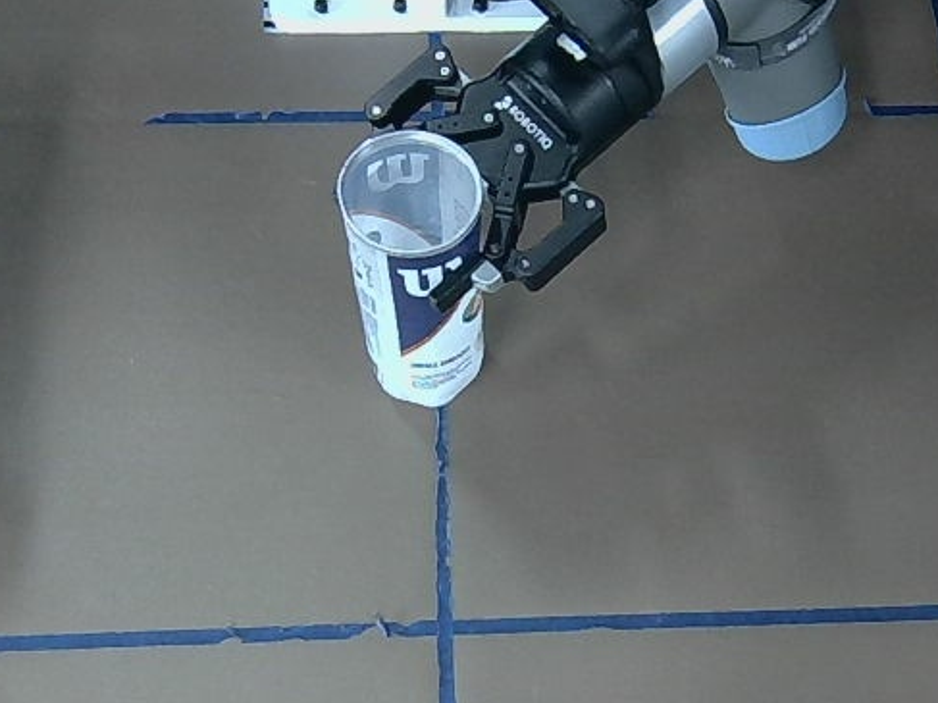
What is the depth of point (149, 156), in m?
0.97
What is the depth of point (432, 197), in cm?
77.0
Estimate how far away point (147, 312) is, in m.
0.92
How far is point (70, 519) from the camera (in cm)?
85.1
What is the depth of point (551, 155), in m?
0.73
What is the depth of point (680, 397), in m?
0.91
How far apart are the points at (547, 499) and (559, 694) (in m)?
0.13
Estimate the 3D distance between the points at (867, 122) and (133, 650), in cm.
65.4
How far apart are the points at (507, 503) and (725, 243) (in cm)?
25.8
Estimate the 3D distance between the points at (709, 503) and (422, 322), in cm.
23.8
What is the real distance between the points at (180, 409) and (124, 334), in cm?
7.7
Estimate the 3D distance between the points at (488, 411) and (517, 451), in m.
0.04
